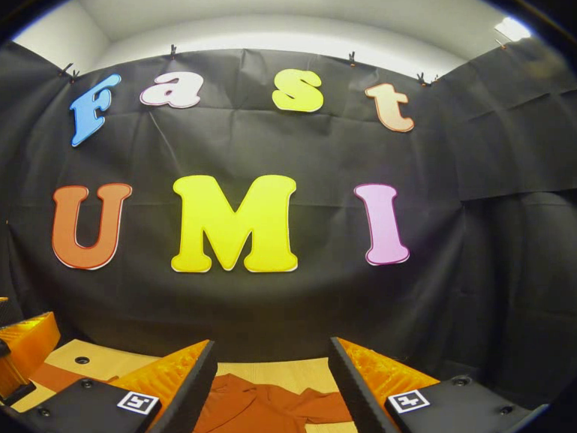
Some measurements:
How far into the scene is the table at pixel (272, 371), counting from the camera? -> 58.7 centimeters.
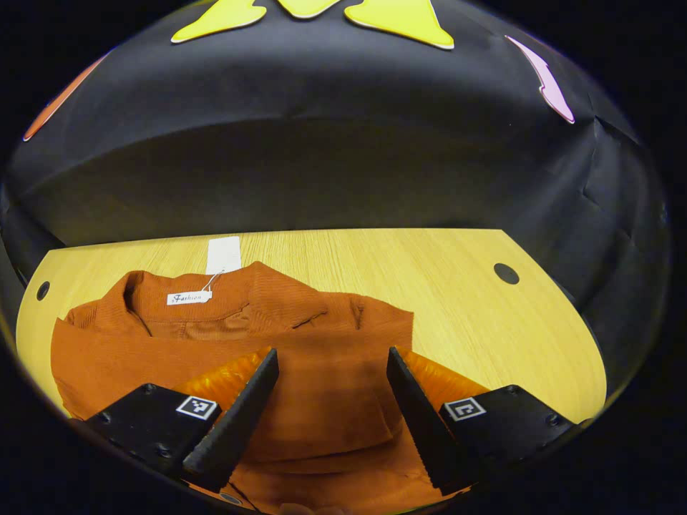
How far into the scene is pixel (215, 404), counting from the camera? -> 6.2 centimeters.
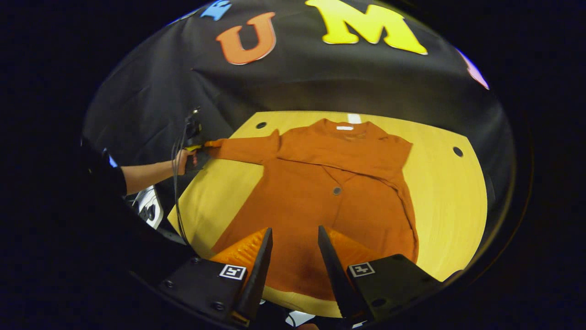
How far into the scene is the shirt at pixel (329, 192), counting from the camera? -> 35.3 centimeters.
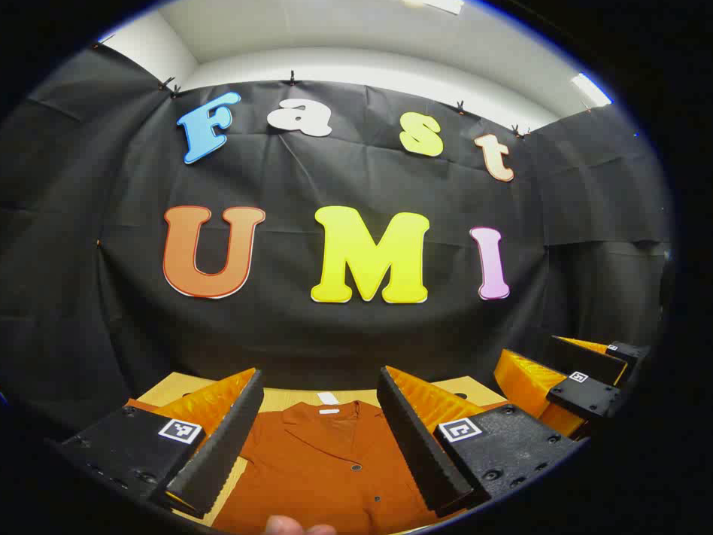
How far into the scene is the black cloth wall at pixel (334, 335), counting from the camera? -> 62.9 centimeters.
